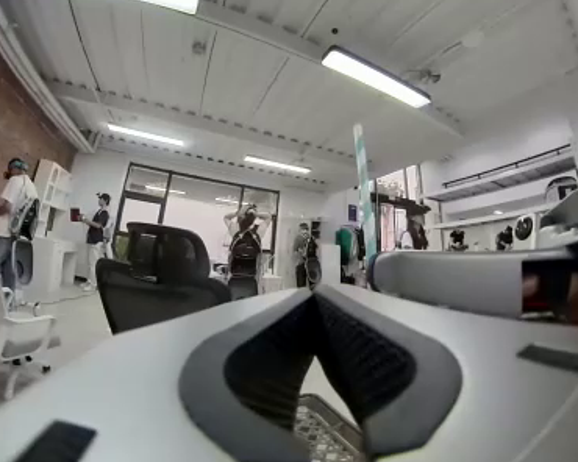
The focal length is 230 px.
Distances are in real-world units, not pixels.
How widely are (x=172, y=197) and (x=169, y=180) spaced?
0.366 m

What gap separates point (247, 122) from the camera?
3.049 m

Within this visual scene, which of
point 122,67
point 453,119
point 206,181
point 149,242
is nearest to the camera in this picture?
point 149,242

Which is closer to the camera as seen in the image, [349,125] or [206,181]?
[349,125]

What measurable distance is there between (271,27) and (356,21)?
0.690m

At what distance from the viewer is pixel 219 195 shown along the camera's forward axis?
4749 millimetres

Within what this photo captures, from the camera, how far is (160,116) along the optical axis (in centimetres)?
270.2

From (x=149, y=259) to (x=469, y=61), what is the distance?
277.7cm

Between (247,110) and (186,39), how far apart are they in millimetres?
1236

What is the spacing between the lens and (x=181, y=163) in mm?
4477

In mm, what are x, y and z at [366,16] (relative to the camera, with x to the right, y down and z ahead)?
(581, -1584, 1223)

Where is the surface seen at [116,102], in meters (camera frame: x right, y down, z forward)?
(-2.358, -1.578, 2.420)

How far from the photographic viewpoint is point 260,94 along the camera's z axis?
2.379 metres

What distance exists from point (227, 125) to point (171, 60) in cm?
133.6

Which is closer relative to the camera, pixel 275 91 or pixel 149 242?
pixel 149 242

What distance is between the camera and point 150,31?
4.677ft

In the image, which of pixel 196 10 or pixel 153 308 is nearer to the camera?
pixel 153 308

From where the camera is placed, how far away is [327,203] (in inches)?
221.63

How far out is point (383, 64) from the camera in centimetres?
172.6

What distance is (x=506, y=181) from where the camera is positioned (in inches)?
75.26

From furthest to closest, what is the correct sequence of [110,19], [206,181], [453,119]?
[206,181] → [453,119] → [110,19]

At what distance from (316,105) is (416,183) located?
3189mm

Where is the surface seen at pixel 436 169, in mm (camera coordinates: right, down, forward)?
(3293, -1248, 4516)
